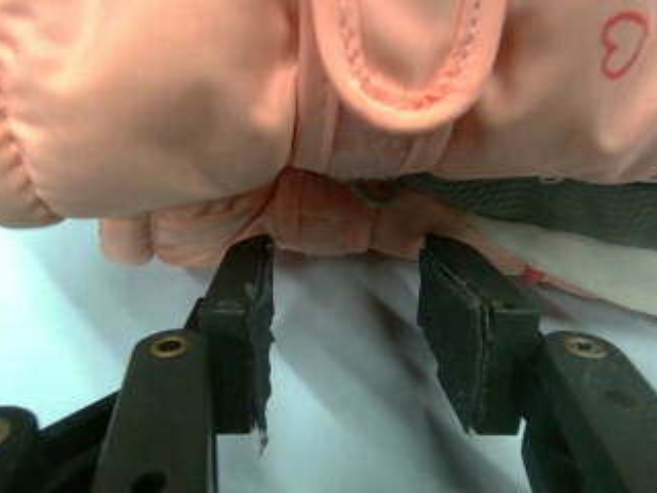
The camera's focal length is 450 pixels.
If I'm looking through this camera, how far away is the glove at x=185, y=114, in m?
The camera is 0.063 m from the glove at x=185, y=114.
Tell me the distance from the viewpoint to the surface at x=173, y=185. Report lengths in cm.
About 7.8 cm from the camera.
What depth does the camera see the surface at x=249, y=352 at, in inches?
Depth: 2.8 in.
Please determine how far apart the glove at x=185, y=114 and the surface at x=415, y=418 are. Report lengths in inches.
About 3.4 in apart.
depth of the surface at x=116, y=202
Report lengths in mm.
77 mm, roughly.
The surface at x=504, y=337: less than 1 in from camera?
No
